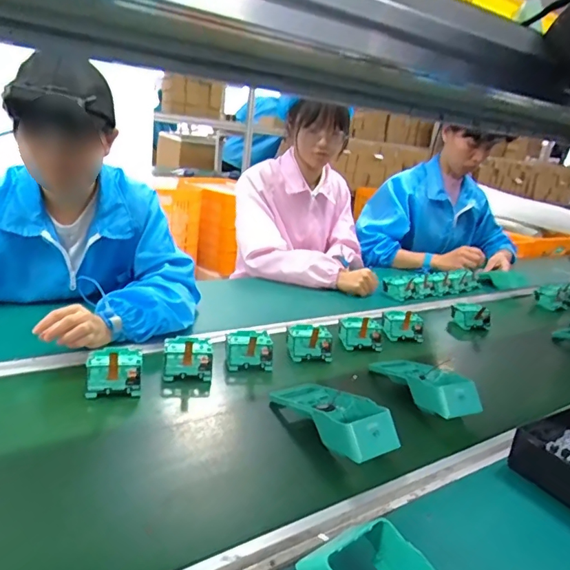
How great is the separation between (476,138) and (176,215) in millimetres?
1321

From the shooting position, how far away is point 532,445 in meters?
0.58

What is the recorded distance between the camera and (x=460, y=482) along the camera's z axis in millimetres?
578

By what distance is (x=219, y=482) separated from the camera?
607mm

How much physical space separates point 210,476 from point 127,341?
0.30 metres

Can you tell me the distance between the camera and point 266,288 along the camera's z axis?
121.6 cm

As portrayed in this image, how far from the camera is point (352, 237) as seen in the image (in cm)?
150.6

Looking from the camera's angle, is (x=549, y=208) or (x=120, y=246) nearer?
(x=120, y=246)

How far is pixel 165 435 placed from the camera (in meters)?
0.63

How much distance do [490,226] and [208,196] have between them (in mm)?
1288

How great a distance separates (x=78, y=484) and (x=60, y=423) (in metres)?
0.08

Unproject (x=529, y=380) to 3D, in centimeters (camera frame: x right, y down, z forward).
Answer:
(54.7, 21.3, 107.8)

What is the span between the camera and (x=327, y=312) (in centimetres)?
120.8

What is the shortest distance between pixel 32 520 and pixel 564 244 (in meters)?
2.05

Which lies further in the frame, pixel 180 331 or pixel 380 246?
pixel 380 246

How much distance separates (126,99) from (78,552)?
1841mm

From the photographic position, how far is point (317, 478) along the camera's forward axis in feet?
1.91

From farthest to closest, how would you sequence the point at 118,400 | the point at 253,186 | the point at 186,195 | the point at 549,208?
the point at 186,195 > the point at 549,208 > the point at 253,186 > the point at 118,400

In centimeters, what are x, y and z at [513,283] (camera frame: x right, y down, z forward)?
(65.4, -0.3, 138.3)

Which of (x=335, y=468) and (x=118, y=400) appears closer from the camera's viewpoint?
(x=335, y=468)

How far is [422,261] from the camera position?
59.02 inches

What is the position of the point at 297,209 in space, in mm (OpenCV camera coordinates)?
(36, -216, 1381)

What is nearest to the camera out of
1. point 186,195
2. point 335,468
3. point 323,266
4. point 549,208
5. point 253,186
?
point 335,468
